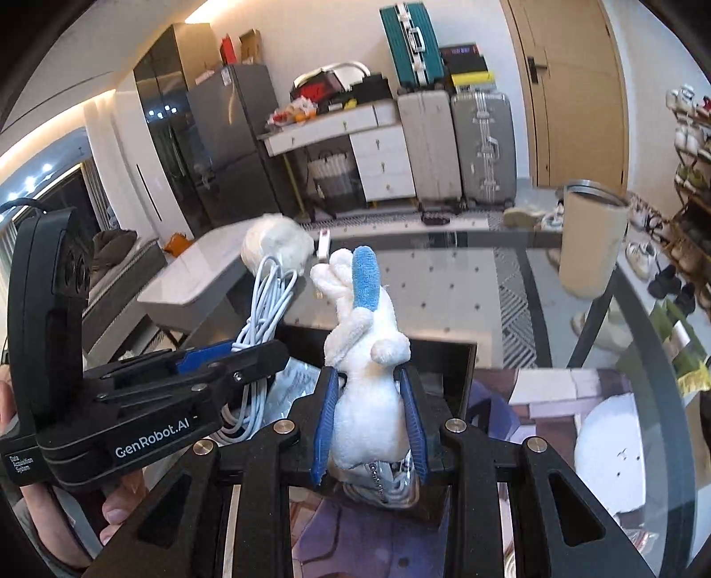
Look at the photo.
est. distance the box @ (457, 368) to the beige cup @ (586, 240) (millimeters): 202
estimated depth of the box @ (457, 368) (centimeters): 17.9
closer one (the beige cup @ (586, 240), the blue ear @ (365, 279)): blue ear
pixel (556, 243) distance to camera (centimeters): 36.5
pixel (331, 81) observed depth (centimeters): 141.8
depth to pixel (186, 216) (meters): 2.292
